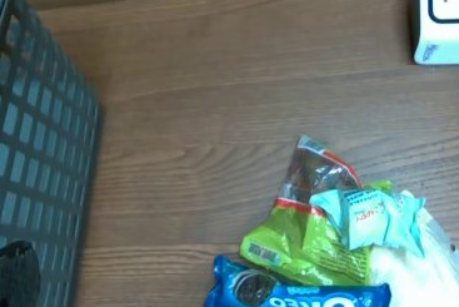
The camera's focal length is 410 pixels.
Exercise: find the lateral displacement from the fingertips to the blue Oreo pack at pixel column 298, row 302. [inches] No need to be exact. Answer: About 2 in right.
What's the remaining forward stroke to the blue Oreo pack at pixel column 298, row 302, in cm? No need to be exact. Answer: 21 cm ahead.
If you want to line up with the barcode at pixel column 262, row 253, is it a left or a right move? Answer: Right, judging by the image.
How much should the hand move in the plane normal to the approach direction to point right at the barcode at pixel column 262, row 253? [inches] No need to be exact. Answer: It's 1 in right and 10 in down.
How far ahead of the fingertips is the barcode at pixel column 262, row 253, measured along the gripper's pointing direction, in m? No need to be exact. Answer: Still 0.27 m.
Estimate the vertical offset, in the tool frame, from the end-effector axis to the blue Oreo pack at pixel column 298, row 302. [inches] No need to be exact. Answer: It's 11 in down.
